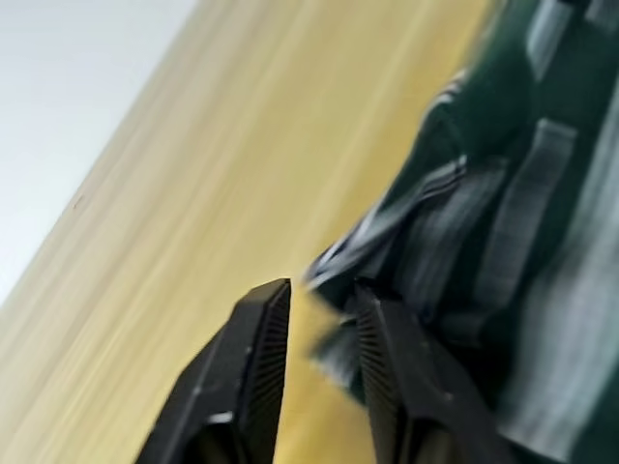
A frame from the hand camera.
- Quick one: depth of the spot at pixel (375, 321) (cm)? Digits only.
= 7.0
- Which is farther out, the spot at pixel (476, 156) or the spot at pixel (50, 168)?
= spot at pixel (50, 168)
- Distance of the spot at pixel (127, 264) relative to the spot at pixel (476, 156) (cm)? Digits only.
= 26.6
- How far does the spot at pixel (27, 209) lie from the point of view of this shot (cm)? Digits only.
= 44.2
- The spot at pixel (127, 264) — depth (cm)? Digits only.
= 25.0
